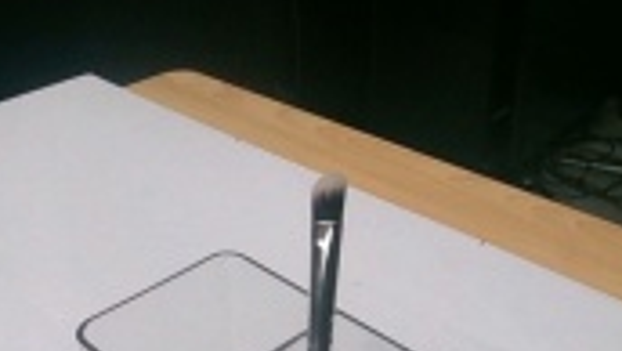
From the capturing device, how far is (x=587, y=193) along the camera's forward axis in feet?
6.171

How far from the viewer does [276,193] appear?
1.642ft

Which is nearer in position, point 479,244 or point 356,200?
point 479,244

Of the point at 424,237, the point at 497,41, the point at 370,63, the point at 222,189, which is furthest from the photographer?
the point at 370,63

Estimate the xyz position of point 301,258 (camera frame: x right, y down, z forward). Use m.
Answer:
(-0.006, 0.046, 0.435)

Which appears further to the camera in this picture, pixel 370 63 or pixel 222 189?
pixel 370 63

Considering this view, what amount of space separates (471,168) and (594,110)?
0.582 meters

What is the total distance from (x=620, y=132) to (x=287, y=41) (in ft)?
3.536

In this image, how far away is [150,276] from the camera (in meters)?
0.416

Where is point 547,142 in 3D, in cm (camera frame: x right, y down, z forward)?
(54.3, -7.5, 191.3)

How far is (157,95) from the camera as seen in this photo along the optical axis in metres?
0.684

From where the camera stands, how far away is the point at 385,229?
1.524 feet

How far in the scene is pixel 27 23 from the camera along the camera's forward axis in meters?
0.974

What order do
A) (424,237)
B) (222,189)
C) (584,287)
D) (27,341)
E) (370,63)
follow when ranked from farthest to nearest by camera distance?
(370,63)
(222,189)
(424,237)
(584,287)
(27,341)

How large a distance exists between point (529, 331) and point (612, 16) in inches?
70.67

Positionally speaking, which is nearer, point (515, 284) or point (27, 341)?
point (27, 341)

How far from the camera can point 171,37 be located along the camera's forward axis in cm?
120.0

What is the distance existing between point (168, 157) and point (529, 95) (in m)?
1.308

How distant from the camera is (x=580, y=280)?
450 millimetres

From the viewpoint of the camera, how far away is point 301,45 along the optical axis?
1558 mm

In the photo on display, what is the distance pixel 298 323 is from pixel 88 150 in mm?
355

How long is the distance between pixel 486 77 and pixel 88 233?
128.9 cm

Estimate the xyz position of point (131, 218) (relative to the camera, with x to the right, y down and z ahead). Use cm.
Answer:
(-10.9, 2.6, 46.8)
